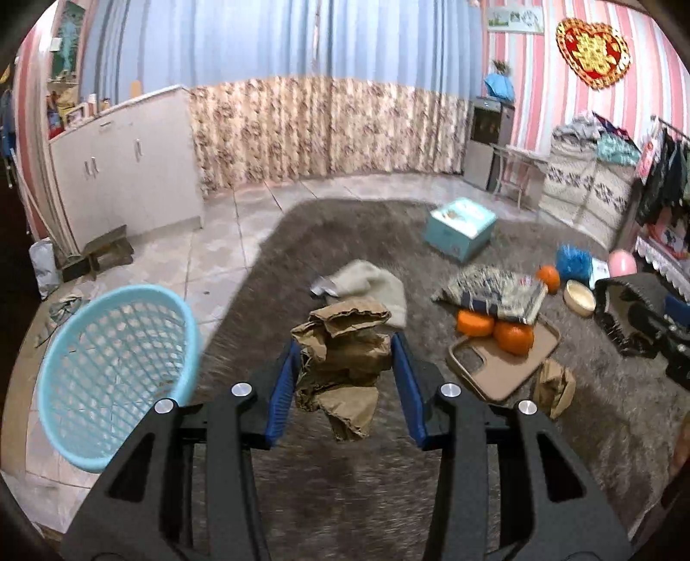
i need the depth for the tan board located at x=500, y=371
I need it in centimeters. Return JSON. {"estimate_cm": 20.8}
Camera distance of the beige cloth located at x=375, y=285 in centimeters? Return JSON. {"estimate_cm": 27.3}
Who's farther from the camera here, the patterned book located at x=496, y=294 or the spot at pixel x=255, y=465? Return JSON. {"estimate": "patterned book located at x=496, y=294"}
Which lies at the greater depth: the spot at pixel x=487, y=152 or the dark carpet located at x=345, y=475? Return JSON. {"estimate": "spot at pixel x=487, y=152"}
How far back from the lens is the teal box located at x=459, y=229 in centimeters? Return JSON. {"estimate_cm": 33.6}
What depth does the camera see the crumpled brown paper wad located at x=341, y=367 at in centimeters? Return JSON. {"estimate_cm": 10.3}
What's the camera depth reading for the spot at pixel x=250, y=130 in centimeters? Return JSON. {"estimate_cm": 182.4}
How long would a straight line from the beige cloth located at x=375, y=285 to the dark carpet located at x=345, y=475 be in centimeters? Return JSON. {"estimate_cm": 18.2}
